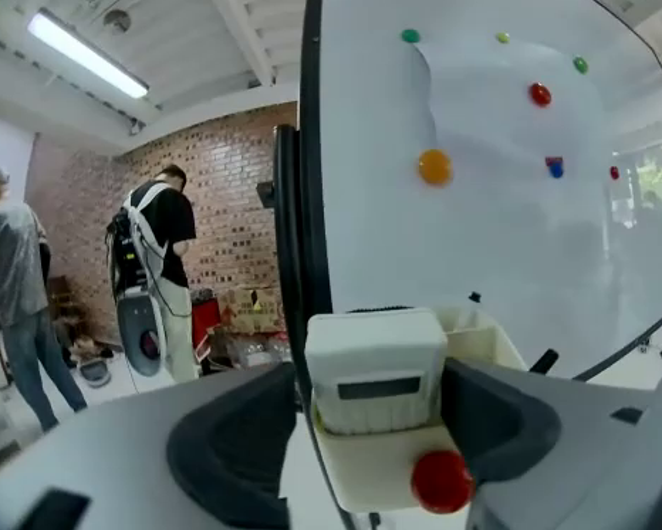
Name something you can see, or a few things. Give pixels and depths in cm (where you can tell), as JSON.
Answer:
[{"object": "eraser", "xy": [378, 370], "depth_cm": 7.2}, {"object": "tray", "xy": [345, 483]}]

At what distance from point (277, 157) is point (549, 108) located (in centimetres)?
31.0

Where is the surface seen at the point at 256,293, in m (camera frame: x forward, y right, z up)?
(2.075, -0.720, -0.274)

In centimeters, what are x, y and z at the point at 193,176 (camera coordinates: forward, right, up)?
(209.9, -151.2, 91.3)

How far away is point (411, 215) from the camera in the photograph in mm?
168

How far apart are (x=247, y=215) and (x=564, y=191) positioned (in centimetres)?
220.1

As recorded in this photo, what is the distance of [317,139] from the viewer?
17.0cm

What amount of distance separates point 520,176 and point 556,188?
0.054m

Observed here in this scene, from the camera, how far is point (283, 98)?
187.0cm

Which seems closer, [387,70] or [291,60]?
[387,70]

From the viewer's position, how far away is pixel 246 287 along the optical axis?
210.9cm

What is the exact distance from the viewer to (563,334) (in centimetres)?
15.7

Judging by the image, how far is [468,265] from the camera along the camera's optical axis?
0.165 metres

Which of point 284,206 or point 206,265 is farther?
point 206,265

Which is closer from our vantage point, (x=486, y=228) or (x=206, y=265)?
(x=486, y=228)

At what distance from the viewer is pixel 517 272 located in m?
0.159

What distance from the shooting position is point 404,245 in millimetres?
171
